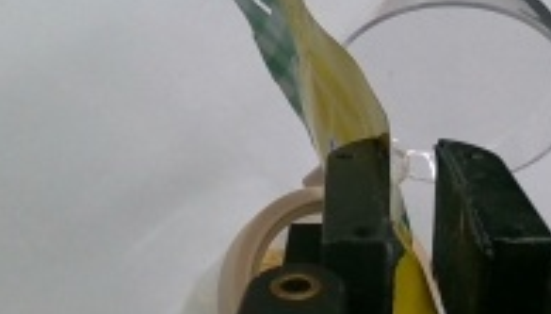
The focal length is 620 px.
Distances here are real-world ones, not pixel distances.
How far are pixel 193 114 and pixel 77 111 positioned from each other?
0.055m

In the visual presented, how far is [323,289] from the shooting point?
75mm

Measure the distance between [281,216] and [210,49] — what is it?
15.4 centimetres

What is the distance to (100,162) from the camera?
0.301 meters

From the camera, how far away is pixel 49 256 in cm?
27.8

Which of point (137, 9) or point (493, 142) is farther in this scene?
point (137, 9)

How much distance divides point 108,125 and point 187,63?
0.181 ft

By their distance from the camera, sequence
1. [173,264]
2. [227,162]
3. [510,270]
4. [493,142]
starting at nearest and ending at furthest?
[510,270]
[493,142]
[173,264]
[227,162]

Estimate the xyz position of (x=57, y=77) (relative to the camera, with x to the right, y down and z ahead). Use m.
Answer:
(-0.103, -0.038, 0.312)

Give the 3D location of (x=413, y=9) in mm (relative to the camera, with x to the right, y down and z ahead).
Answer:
(39, -41, 170)

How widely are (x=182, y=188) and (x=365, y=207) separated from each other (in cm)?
22.6

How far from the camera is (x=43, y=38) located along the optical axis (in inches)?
12.50

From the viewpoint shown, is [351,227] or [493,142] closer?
[351,227]

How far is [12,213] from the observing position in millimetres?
281

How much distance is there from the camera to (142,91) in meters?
0.322

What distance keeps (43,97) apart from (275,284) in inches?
10.13

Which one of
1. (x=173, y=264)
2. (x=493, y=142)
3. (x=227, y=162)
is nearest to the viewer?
(x=493, y=142)

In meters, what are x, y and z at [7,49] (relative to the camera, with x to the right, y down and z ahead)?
(-0.126, -0.051, 0.310)

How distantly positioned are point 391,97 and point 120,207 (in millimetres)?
149

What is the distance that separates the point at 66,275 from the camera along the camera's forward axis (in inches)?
10.91

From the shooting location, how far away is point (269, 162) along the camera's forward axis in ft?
1.075

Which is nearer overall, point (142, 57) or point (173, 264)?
point (173, 264)

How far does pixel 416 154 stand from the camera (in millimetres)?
210
